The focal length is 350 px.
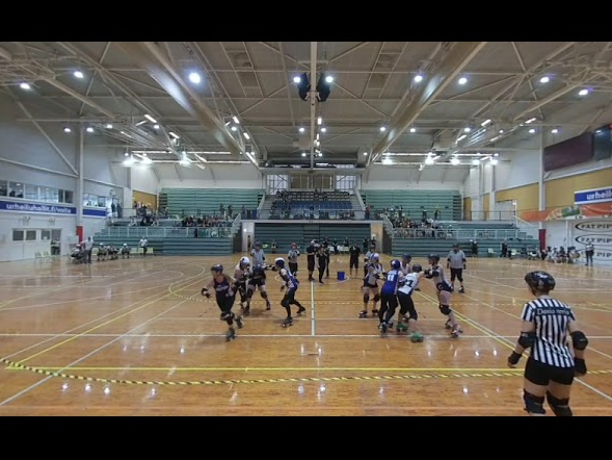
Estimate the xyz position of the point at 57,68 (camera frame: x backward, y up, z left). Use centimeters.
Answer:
(-1825, 836, 1283)

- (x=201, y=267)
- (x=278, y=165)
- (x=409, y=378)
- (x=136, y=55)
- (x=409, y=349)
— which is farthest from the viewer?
(x=278, y=165)

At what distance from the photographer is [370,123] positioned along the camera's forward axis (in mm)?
28450

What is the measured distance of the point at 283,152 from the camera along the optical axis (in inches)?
1701

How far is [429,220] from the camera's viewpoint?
40431 millimetres

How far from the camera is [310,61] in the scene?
15133 millimetres

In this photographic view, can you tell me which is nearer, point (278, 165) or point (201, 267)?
point (201, 267)

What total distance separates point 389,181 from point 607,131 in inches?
1000

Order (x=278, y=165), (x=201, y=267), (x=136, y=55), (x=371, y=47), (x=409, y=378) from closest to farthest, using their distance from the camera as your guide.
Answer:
(x=409, y=378) < (x=136, y=55) < (x=371, y=47) < (x=201, y=267) < (x=278, y=165)

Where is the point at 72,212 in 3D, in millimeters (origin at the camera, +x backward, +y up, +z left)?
(-31311, 1523, 20713)

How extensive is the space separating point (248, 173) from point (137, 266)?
26457 millimetres

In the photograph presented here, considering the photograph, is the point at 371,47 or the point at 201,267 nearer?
the point at 371,47

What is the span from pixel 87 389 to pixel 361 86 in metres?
21.1

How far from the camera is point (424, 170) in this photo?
46320mm

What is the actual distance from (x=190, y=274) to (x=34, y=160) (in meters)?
18.2

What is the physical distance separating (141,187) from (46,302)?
34610 millimetres

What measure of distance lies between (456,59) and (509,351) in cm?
1184

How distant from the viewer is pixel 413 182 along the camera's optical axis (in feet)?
154

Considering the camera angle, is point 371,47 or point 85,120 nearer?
point 371,47

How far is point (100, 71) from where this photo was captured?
60.0 ft

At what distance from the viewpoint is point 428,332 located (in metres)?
8.39

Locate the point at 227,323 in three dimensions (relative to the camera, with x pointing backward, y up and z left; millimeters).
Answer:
(-8626, -2291, 1938)

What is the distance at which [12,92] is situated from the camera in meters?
24.8
